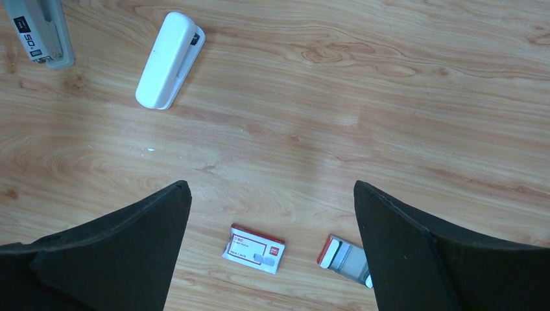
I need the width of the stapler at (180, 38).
about 1.9 inches
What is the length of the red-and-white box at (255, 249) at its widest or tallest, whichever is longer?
about 2.5 inches
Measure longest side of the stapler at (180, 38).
about 4.0 inches
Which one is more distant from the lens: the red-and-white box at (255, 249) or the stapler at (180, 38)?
the red-and-white box
